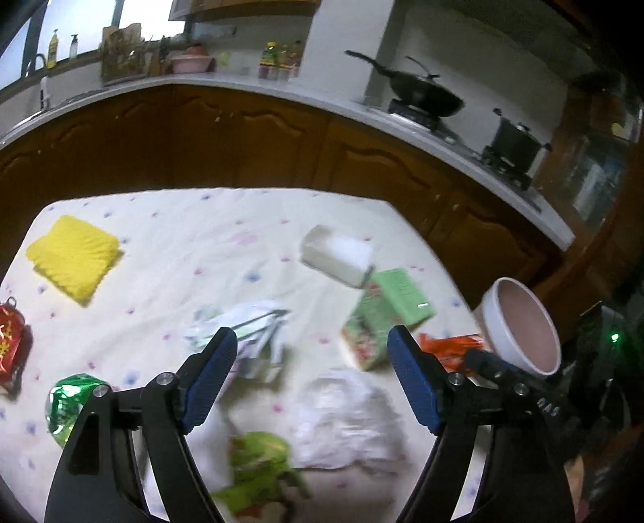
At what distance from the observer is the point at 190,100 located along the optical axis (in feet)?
2.946

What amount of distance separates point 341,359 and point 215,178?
3.633 feet

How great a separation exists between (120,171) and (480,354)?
141.8 centimetres

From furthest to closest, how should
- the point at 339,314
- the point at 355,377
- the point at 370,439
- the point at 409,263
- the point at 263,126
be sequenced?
1. the point at 263,126
2. the point at 409,263
3. the point at 339,314
4. the point at 355,377
5. the point at 370,439

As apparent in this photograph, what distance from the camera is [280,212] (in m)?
0.351

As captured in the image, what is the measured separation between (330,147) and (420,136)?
30.4 cm

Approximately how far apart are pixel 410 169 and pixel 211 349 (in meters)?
0.771

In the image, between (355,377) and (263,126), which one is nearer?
(355,377)

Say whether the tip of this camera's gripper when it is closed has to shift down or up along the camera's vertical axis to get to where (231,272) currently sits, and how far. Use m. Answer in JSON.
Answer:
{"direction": "up", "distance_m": 0.026}

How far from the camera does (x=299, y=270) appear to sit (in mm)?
281

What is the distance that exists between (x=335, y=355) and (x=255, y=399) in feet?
0.273

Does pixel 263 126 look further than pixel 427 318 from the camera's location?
Yes

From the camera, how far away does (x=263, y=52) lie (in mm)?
1036

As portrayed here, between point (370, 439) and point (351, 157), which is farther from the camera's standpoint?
point (351, 157)

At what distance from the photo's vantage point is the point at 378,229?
0.372 m

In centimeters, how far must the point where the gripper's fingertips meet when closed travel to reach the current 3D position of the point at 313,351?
9.5

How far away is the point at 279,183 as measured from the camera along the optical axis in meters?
0.951

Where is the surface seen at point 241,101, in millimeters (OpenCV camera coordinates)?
(-275, -654, 811)

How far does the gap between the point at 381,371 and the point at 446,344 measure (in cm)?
6.9

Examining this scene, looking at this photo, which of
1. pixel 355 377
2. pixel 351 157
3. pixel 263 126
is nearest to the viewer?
pixel 355 377

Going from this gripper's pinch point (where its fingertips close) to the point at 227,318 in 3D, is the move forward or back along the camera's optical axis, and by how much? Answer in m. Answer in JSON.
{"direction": "forward", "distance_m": 0.029}

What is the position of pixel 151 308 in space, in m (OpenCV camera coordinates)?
(-0.151, 0.042, 0.200)

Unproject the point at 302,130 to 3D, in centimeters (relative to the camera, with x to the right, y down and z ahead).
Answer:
(-2.7, -47.1, 78.7)

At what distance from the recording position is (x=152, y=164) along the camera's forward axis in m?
1.060

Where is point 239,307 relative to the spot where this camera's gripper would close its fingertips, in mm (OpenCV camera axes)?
(-49, -5, 36)

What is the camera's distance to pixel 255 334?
153 millimetres

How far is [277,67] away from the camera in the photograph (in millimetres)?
969
